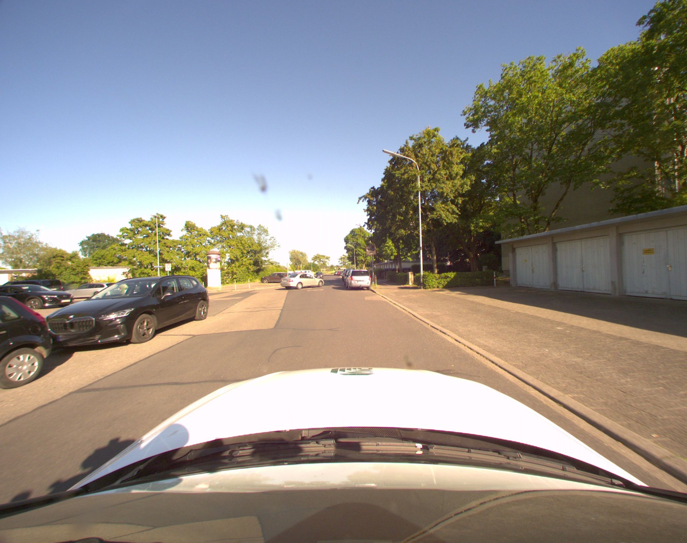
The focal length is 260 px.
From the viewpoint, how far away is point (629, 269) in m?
9.39

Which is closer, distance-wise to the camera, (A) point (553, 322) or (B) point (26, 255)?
(A) point (553, 322)

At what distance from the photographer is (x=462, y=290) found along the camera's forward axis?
43.9 ft

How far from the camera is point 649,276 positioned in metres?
8.74

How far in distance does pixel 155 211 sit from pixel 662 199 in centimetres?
4578

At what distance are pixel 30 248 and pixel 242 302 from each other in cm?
7636

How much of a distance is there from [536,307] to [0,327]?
446 inches

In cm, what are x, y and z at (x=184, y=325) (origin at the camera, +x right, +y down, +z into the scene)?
(-476, 158, 745)

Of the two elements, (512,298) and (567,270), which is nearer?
(512,298)

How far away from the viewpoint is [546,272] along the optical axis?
42.9 feet

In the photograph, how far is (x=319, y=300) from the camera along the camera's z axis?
11956mm

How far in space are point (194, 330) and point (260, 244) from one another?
3880 centimetres

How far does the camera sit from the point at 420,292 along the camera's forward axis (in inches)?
554

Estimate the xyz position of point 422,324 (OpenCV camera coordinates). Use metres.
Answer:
(1.88, 1.35, 6.48)

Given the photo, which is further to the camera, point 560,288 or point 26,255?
point 26,255

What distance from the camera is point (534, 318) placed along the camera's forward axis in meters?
6.49

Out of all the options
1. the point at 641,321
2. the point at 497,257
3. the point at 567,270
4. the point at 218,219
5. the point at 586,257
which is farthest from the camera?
the point at 497,257

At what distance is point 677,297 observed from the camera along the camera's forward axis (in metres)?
7.85

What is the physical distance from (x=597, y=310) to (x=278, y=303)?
10.9 meters

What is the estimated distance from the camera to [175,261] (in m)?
31.1

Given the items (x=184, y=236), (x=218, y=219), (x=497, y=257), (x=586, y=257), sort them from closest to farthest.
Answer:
(x=586, y=257) → (x=184, y=236) → (x=218, y=219) → (x=497, y=257)

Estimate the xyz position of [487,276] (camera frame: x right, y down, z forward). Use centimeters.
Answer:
(897, 44, 1657)

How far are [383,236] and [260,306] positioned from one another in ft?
72.6
